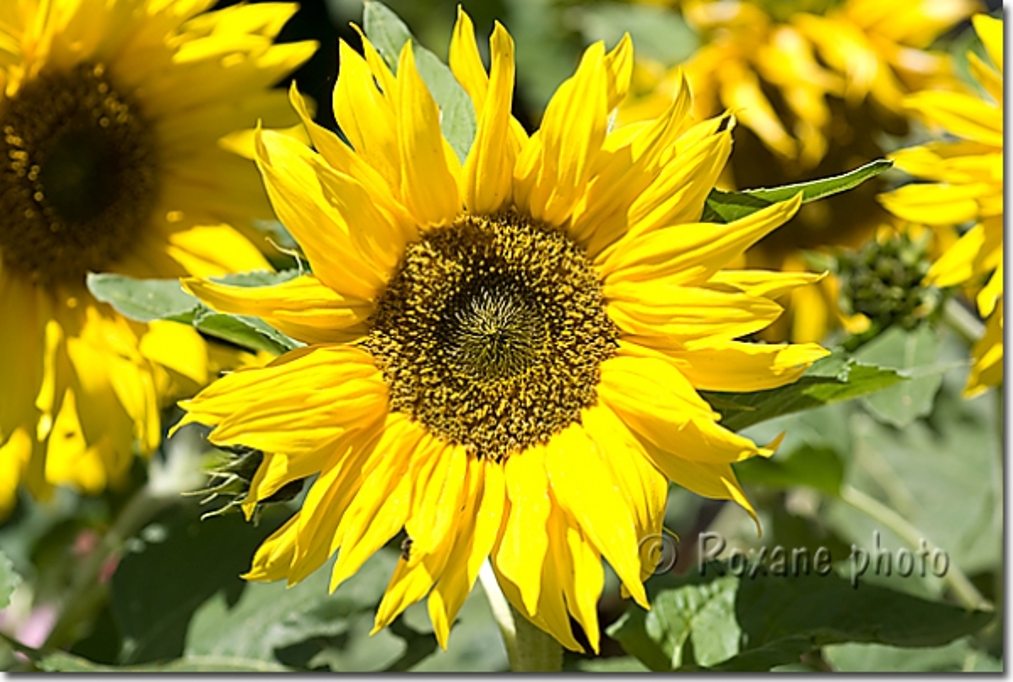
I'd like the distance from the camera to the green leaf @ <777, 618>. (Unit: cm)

Its depth is about 55cm.

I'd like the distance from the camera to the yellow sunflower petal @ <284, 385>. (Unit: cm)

Its depth is about 48cm.

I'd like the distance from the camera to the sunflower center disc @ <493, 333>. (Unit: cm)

Its depth is about 51cm.

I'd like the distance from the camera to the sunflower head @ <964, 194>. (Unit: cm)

Its depth is about 55cm.

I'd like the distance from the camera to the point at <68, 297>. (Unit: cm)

Its depth is about 59cm.

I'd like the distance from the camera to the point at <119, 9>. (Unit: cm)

Its depth is about 54cm.

